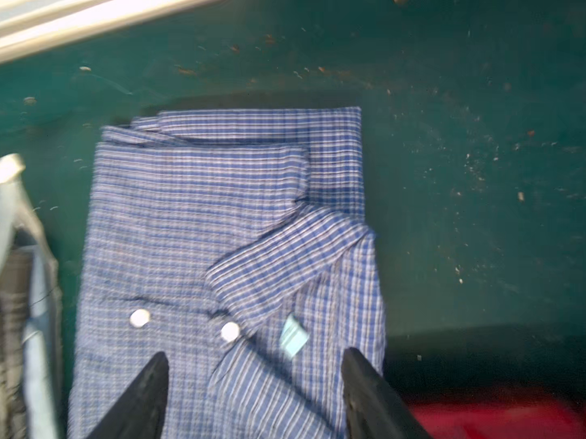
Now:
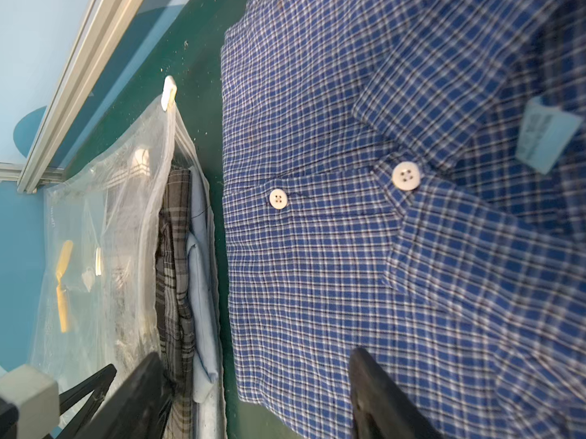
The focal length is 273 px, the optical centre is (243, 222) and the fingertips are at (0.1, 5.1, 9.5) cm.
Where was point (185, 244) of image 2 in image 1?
[21, 333]
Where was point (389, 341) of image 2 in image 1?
[203, 424]
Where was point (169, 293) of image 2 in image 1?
out of view
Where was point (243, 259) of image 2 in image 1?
[97, 358]
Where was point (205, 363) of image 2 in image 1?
out of view
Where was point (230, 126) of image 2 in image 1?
[100, 230]
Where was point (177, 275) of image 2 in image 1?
[9, 368]
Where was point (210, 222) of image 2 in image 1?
[55, 302]
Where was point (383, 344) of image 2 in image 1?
[200, 426]
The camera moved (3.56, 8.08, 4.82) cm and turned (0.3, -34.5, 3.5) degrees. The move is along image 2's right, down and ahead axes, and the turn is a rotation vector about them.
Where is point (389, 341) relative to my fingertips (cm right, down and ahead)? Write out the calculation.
In image 1: (203, 424)
Lens distortion: small, but non-square pixels can throw off triangulation
Estimated depth ~ 14.4 cm
Right of the camera ~ 7.7 cm
Down from the camera ~ 5.9 cm
From the fingertips = (right, down, depth) - fingertips = (7.7, 5.9, 14.4) - (0.1, 5.1, 9.5) = (7.6, 0.8, 4.9) cm
Would closing now pinch that exact spot? no
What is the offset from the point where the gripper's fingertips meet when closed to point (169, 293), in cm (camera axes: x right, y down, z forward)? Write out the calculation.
In image 1: out of view, so can't triangulate
Estimated depth ~ 26.8 cm
Right of the camera ~ -7.3 cm
Down from the camera ~ 6.5 cm
From the fingertips = (right, down, depth) - fingertips = (-7.3, 6.5, 26.8) - (0.1, 5.1, 9.5) = (-7.4, 1.4, 17.3) cm
Would closing now pinch that exact spot? no
